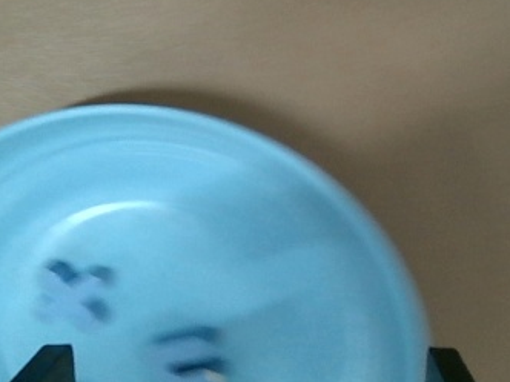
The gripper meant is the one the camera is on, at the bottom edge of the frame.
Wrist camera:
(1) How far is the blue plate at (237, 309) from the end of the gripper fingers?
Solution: roughly 6.3 cm
